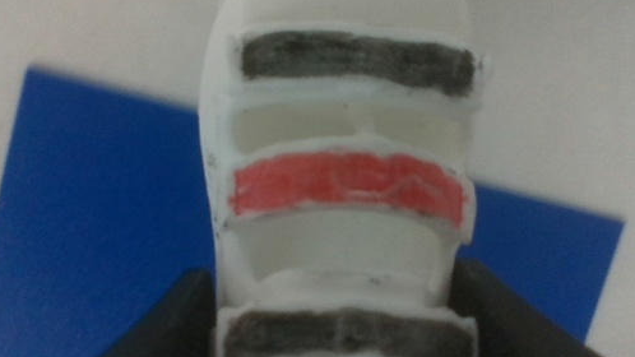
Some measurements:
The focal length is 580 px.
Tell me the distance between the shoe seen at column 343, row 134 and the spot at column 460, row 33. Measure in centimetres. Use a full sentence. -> Measured in 3D, the distance from the shoe seen at column 343, row 134 to the spot at column 460, row 33 is 10.1 cm.
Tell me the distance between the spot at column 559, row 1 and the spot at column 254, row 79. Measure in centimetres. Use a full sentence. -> Measured in 3D, the distance from the spot at column 559, row 1 to the spot at column 254, row 79 is 13.6 cm.
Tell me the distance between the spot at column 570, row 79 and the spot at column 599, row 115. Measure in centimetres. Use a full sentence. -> Measured in 3D, the distance from the spot at column 570, row 79 to the spot at column 599, row 115 is 1.6 cm.
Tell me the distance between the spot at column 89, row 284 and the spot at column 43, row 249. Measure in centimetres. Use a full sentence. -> Measured in 3D, the distance from the spot at column 89, row 284 to the spot at column 43, row 249 is 1.7 cm.
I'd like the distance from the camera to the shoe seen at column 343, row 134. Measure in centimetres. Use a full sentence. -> Relative to the camera, the shoe seen at column 343, row 134 sits at a depth of 9.1 cm.
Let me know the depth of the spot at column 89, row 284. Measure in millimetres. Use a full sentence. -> The spot at column 89, row 284 is at a depth of 176 mm.
